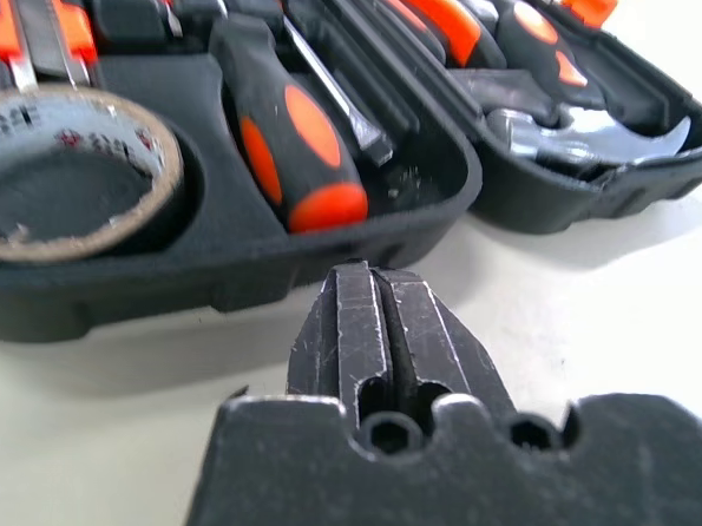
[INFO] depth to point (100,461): 10 cm
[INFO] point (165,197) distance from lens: 11 cm
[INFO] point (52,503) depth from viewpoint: 9 cm
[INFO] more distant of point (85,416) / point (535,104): point (535,104)
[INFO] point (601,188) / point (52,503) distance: 18 cm
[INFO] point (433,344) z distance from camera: 7 cm
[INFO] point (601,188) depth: 17 cm
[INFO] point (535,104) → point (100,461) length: 19 cm
